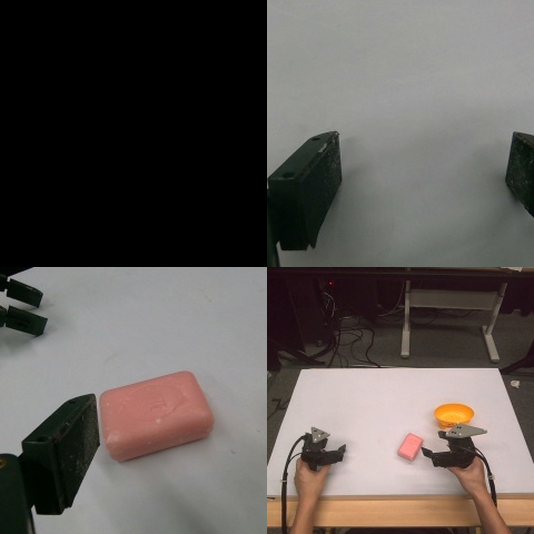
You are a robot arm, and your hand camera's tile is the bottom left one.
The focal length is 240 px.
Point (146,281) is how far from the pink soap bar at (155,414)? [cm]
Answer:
It's about 27.0 cm.
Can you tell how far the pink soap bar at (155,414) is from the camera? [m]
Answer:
The pink soap bar at (155,414) sits about 0.166 m away.
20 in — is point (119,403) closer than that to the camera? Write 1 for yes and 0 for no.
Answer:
1
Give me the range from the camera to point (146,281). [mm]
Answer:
360 mm or so.
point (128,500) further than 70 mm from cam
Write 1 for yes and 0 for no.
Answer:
1
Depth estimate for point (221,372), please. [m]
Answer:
It's about 0.216 m away.
